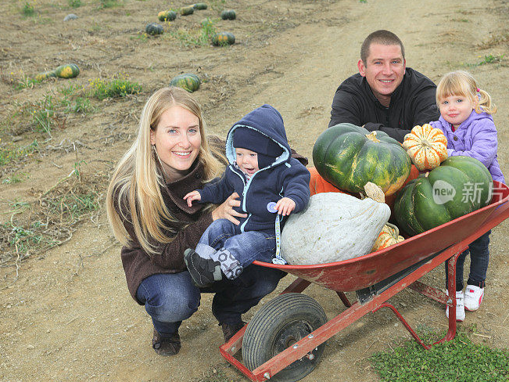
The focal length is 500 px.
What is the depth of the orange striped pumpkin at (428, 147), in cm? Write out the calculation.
Edge pixels: (415, 126), (439, 166)
True size ≈ 30.5 cm
Size in the image = √((439 − 415)² + (166 − 126)²) = 47 px
Distance from the camera = focal length × true size ÷ size in the image = 500 × 30.5 ÷ 47 = 324.5 cm
